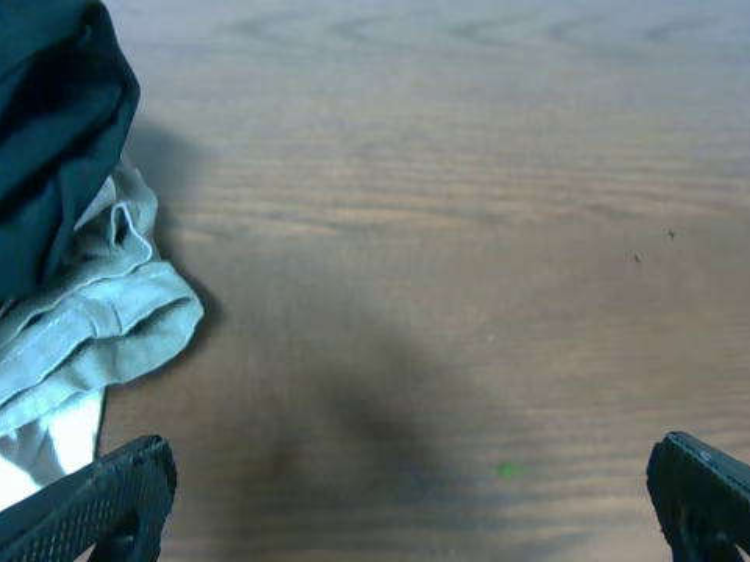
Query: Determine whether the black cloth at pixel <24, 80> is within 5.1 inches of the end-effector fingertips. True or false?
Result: False
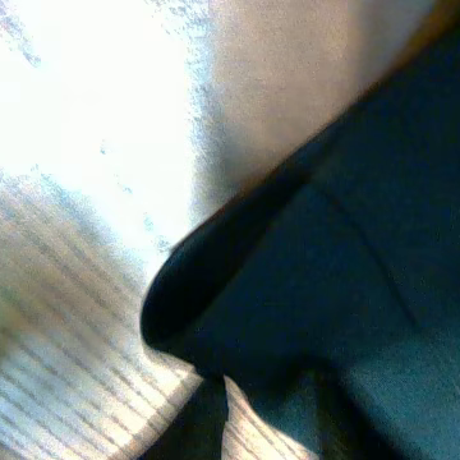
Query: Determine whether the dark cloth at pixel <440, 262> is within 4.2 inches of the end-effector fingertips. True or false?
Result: True
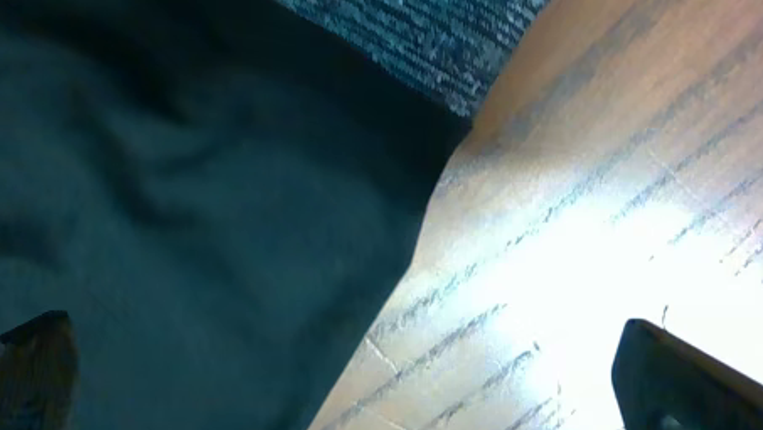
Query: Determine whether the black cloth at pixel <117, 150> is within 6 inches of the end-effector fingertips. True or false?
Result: True
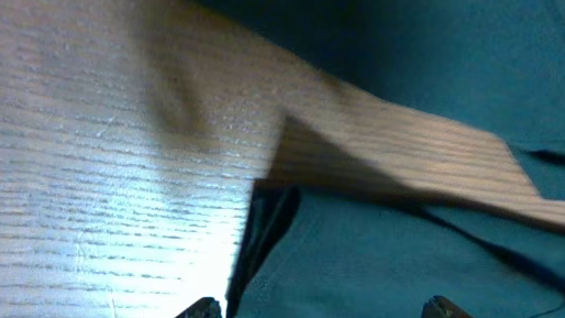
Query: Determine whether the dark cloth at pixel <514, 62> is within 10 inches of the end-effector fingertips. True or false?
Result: True
